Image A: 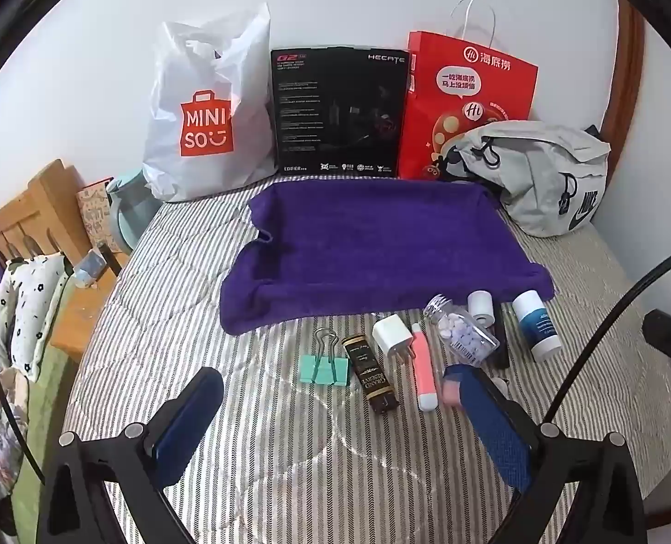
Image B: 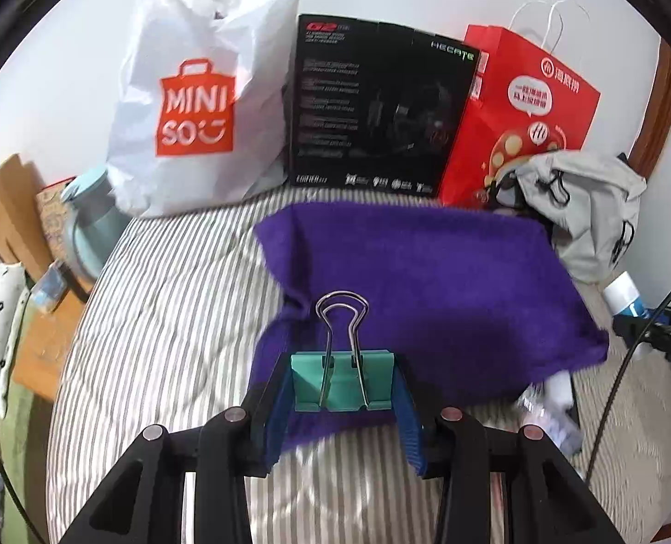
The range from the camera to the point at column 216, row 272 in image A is 336 mm.
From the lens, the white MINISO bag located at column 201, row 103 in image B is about 219 mm away.
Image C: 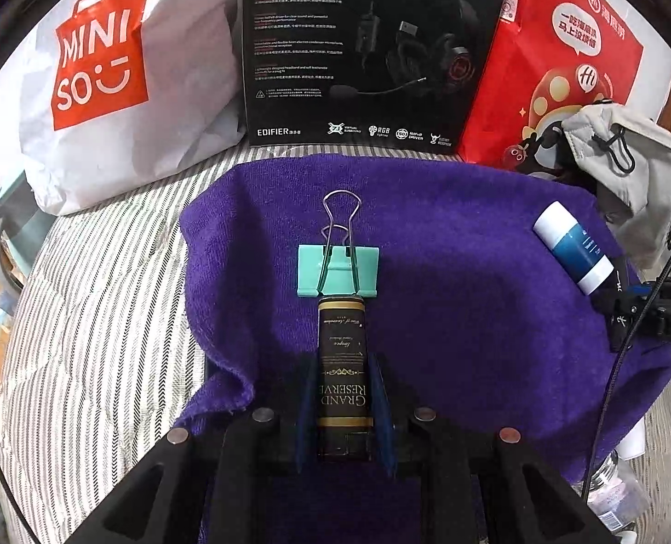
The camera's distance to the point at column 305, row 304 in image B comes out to 208 mm.
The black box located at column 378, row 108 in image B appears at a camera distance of 295 mm.
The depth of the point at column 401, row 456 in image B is 171 mm.
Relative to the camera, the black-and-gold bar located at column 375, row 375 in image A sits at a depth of 234 mm.
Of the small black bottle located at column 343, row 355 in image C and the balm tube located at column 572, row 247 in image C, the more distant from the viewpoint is the balm tube.
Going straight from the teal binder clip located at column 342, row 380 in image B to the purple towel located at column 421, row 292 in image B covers 180 mm.
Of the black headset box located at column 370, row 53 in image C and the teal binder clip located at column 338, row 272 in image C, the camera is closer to the teal binder clip.
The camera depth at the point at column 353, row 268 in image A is 328 mm.
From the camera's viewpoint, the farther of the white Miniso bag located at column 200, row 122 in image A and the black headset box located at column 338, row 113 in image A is the black headset box.
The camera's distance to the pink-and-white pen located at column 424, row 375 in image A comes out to 230 mm.
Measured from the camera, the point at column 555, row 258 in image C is 182 mm away.
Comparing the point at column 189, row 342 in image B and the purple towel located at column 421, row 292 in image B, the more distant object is the purple towel located at column 421, row 292 in image B.
